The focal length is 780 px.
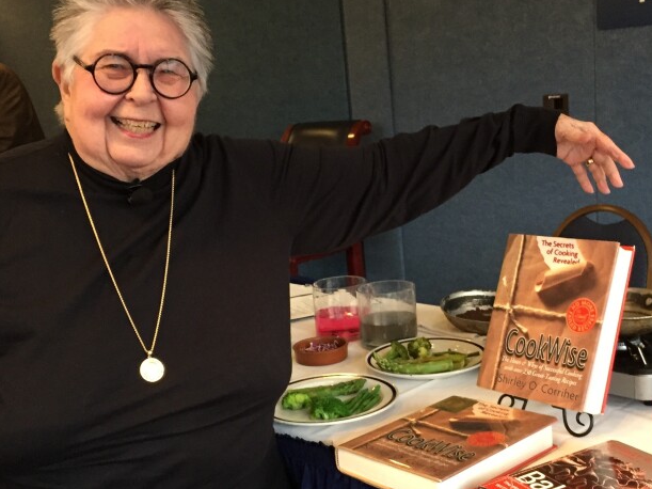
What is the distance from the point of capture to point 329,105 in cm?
441

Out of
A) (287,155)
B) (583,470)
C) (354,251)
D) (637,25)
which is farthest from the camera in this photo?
(354,251)

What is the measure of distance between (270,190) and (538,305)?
533mm

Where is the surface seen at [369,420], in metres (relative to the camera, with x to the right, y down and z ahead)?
(0.08, 0.31, 1.40)

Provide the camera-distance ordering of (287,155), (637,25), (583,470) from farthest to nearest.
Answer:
(637,25) > (287,155) > (583,470)

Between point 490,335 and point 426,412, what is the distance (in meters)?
0.17

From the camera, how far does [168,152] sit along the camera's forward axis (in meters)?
1.34

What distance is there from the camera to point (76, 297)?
49.1 inches

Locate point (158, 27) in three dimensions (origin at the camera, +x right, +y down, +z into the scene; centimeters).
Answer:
(-27, -36, 129)

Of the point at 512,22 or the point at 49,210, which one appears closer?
the point at 49,210

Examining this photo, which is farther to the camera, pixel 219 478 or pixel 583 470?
pixel 219 478

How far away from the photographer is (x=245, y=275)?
135 cm

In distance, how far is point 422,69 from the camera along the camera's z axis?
3.84 meters

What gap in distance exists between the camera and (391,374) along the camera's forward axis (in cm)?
156

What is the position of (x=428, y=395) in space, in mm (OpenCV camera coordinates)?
(197, 290, 1490)

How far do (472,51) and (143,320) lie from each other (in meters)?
2.75

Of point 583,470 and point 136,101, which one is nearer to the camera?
point 583,470

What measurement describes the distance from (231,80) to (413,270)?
69.9 inches

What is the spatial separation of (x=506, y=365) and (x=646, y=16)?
2284 millimetres

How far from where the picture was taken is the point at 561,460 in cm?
110

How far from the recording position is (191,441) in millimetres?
1245

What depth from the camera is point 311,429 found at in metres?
1.39

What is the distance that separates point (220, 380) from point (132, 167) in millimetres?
382
